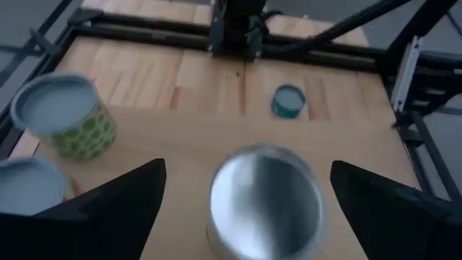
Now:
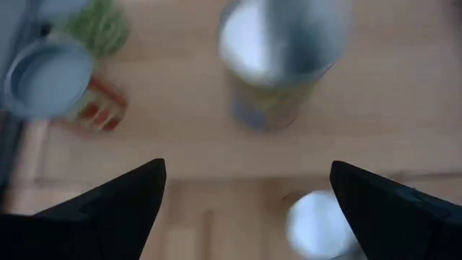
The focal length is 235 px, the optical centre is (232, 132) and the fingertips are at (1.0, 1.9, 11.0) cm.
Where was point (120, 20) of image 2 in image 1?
[110, 127]
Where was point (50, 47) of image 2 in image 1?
[25, 161]
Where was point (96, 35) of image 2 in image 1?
[81, 142]
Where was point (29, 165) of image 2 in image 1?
out of view
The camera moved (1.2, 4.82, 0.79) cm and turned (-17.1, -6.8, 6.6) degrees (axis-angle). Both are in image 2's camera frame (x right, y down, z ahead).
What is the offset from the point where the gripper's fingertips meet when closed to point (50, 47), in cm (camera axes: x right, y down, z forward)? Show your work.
In image 1: (25, 161)
Lens distortion: small
Corrected for the turn = (25, 161) rotated by (17.1, 6.8, -6.6) degrees = (71, 111)
Disparity in y = 111 − 47 = 64 px
Pixels from centre = 111 − 132 = -21 px
Depth = (focal length × move down − pixels from centre × move ahead) ÷ disparity = (235 × 4.82 − (-21) × 0.79) ÷ 64 = (1132.7 − (-16.59)) ÷ 64 = 1149.29 ÷ 64 = 18.0 cm
Right of the camera ≈ -14.2 cm
Down from the camera ≈ -6.6 cm
From the fingertips = (right, down, depth) − fingertips = (-14.2, -6.6, 18.0) − (1.0, 1.9, 11.0) = (-15.2, -8.5, 7.0) cm
Would closing now pinch that exact spot? no
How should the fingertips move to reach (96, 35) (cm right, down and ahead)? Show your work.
In image 1: (81, 142)
Lens distortion: small
Corrected for the turn = (81, 142) rotated by (17.1, 6.8, -6.6) degrees = (113, 88)
Disparity in y = 88 − 35 = 53 px
Pixels from centre = 88 − 132 = -44 px
Depth = (focal length × move down − pixels from centre × move ahead) ÷ disparity = (235 × 4.82 − (-44) × 0.79) ÷ 53 = (1132.7 − (-34.76)) ÷ 53 = 1167.46 ÷ 53 = 22.0 cm
Right of the camera ≈ -13.0 cm
Down from the camera ≈ -9.2 cm
From the fingertips = (right, down, depth) − fingertips = (-13.0, -9.2, 22.0) − (1.0, 1.9, 11.0) = (-14.0, -11.1, 11.0) cm
Would closing now pinch that exact spot? no
